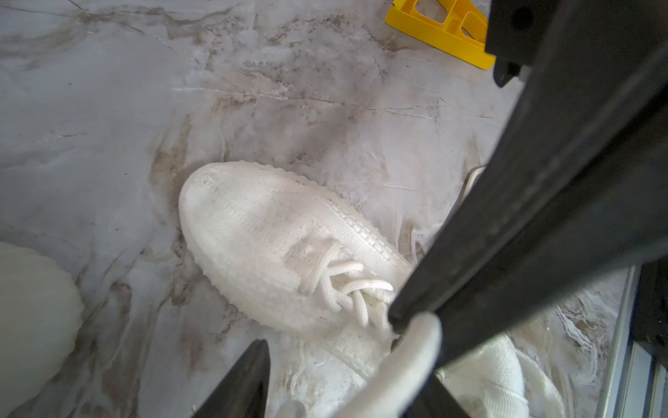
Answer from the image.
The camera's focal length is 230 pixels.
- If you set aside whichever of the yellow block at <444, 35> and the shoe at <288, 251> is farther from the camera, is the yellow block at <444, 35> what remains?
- no
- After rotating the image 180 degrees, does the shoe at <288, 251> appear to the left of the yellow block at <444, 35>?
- no
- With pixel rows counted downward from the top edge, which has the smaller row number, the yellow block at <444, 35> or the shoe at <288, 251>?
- the yellow block
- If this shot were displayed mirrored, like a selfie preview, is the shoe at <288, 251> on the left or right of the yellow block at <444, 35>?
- right
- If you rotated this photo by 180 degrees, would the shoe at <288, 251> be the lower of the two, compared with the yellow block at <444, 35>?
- no
